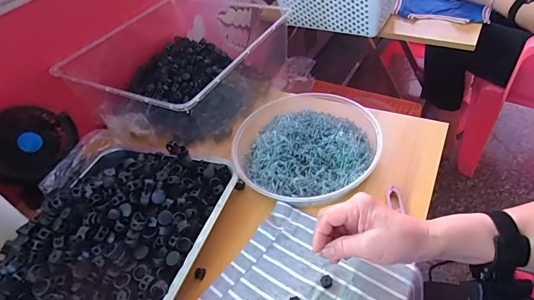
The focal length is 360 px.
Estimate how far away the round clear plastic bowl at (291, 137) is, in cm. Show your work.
Edges: (231, 150), (382, 150)
Physical span ≈ 23.5 cm
Span in the image = 382 - 231 = 151 px
Depth = focal length * physical span / span in the image = 360 * 23.5 / 151 = 56.0 cm
